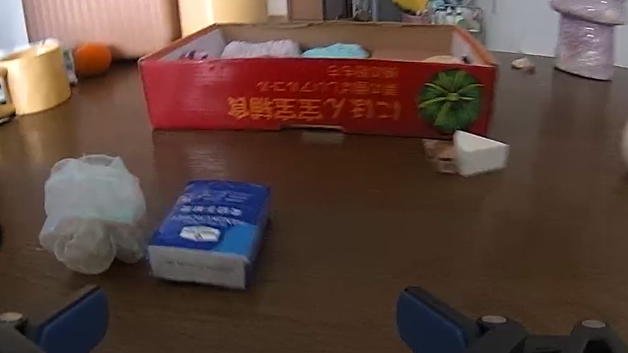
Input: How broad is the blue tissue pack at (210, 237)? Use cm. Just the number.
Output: 5.5
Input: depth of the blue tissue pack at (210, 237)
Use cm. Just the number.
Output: 23.2
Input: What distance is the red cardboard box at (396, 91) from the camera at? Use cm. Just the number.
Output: 37.3
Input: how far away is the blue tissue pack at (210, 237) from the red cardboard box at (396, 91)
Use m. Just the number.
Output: 0.225
